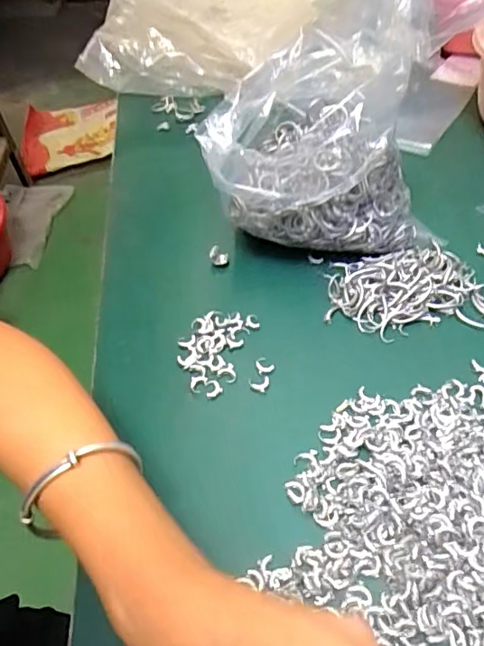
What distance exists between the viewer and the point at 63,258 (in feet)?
5.137

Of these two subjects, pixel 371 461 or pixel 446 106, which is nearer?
pixel 371 461

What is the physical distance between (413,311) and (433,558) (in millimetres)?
187

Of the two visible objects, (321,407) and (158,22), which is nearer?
(321,407)

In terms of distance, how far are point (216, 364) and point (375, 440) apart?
0.412ft

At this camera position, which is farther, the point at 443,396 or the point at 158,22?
the point at 158,22

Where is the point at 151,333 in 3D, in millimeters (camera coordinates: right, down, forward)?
(-72, 9, 427)

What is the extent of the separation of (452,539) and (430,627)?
0.048 meters

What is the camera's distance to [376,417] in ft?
1.182

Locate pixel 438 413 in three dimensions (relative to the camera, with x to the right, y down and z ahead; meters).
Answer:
(0.131, 0.061, 0.361)

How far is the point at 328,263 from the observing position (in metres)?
0.456

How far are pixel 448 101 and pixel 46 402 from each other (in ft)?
1.755

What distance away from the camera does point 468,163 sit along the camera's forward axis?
56.1 centimetres

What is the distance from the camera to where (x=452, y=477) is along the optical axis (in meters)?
0.324

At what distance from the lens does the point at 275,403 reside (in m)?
0.376

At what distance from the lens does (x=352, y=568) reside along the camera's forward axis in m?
0.298

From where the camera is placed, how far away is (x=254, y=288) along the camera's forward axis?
45.1 centimetres

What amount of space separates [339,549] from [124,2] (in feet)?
2.180

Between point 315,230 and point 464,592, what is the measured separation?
0.269m

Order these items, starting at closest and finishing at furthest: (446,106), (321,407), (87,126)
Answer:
(321,407)
(446,106)
(87,126)

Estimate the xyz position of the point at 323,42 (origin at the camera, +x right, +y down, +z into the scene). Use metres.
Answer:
(0.063, -0.216, 0.430)

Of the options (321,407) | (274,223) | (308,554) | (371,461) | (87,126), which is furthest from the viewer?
(87,126)

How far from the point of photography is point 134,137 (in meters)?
0.601
